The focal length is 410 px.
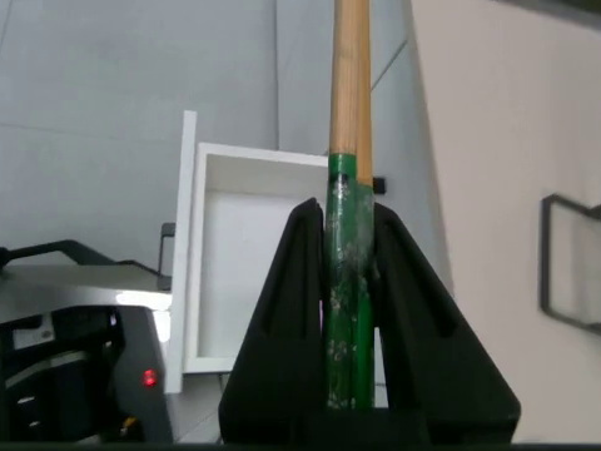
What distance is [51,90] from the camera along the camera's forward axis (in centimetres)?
112.6

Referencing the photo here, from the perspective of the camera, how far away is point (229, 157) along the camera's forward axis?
64.0 cm

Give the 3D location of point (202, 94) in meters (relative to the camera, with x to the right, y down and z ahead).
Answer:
(-0.283, -0.377, 1.187)

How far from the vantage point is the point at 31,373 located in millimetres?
732

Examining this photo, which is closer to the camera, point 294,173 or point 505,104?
point 505,104

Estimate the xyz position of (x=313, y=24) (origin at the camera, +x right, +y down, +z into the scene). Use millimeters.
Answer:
(29, -448, 909)

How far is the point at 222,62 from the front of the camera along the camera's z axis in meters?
1.229

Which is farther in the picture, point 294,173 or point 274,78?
point 274,78

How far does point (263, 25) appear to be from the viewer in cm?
129.1

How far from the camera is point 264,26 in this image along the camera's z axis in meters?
1.291

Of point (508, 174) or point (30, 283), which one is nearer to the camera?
point (508, 174)

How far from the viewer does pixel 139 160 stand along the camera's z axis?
1.102m

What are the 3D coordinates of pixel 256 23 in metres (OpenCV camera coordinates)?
(-0.140, -0.638, 1.290)

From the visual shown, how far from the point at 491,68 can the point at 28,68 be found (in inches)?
47.81

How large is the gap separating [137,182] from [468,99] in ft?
2.976

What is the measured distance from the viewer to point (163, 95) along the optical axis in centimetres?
116.9

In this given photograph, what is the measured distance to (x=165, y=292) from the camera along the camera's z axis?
0.802m

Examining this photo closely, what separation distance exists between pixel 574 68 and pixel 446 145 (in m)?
0.238

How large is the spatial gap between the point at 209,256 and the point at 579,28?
62.5 centimetres

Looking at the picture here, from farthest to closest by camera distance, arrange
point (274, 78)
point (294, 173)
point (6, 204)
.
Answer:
point (274, 78) → point (6, 204) → point (294, 173)

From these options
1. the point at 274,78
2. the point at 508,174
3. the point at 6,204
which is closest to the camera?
the point at 508,174

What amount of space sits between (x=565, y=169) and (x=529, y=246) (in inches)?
4.29

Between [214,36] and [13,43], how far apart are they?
0.547 meters
